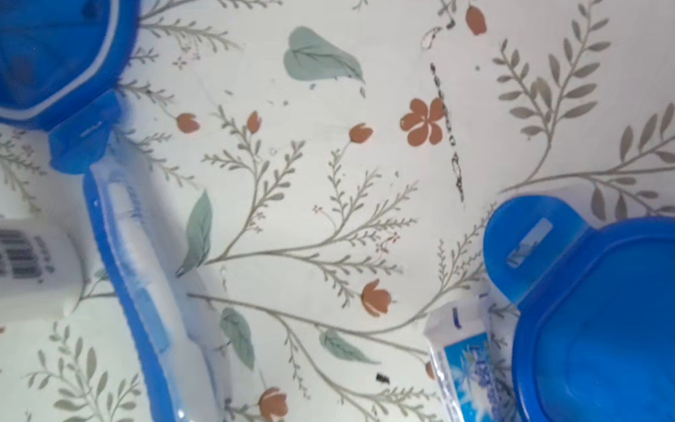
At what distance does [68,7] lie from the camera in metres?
0.21

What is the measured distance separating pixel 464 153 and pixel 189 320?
115mm

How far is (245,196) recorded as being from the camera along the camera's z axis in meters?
0.18

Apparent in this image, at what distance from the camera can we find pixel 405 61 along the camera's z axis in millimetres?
160

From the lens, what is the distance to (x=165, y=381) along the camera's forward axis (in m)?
0.17

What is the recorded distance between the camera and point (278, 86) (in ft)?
0.59

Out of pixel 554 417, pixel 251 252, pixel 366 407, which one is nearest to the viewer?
pixel 554 417

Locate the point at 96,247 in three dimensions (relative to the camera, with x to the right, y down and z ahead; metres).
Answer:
(-0.091, 0.014, 0.205)

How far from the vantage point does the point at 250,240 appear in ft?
0.59

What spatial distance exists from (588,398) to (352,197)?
10.2cm

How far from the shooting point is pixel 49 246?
0.20 m

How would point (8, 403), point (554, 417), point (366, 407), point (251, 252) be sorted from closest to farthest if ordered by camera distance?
point (554, 417) → point (366, 407) → point (251, 252) → point (8, 403)

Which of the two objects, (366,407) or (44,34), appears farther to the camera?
(44,34)

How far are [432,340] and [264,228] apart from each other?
78 millimetres

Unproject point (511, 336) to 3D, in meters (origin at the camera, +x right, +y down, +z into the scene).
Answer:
(0.058, 0.039, 0.139)

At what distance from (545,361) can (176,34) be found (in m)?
0.18

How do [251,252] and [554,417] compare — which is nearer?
[554,417]

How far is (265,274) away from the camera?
0.578 ft

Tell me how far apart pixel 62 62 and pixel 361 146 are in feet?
0.43

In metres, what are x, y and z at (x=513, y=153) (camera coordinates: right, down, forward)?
(0.060, -0.019, 0.143)

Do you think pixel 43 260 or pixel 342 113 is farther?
pixel 43 260

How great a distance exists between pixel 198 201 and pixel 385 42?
0.09 meters

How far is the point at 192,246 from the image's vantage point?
0.19m
